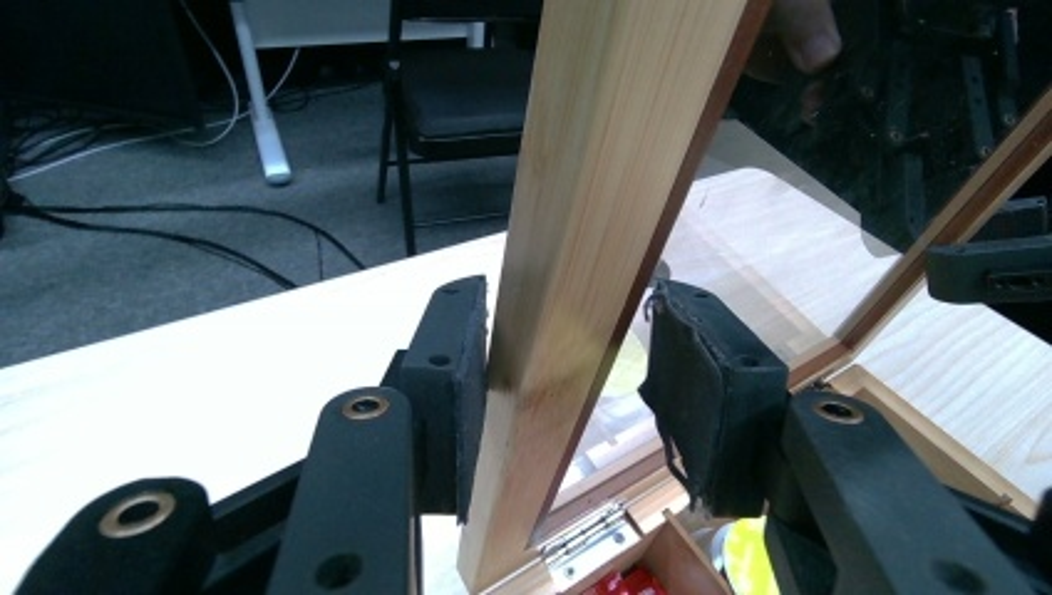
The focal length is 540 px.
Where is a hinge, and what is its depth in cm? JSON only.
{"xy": [586, 546], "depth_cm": 19.7}
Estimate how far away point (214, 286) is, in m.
1.224
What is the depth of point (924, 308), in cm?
44.4
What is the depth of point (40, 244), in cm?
124.5
